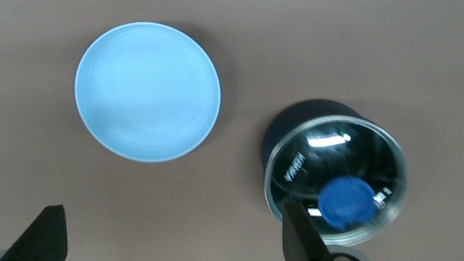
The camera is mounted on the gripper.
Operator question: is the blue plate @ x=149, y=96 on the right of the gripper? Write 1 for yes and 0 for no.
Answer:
0
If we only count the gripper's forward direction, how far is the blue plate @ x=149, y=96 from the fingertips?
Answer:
348 mm
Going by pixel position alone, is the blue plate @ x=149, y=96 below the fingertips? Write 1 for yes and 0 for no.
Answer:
0
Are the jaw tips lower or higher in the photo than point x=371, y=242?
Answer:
higher
